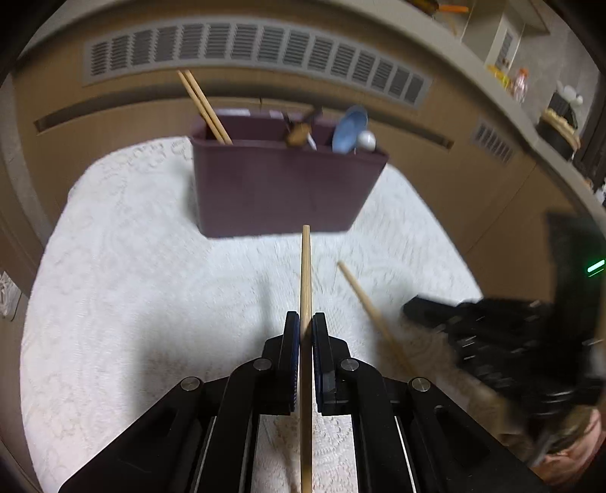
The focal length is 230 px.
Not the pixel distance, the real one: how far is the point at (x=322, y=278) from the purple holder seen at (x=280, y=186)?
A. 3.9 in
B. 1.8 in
A.
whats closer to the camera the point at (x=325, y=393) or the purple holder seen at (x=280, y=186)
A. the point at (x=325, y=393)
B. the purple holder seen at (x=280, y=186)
A.
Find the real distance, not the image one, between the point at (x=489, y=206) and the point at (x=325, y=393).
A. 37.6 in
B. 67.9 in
A.
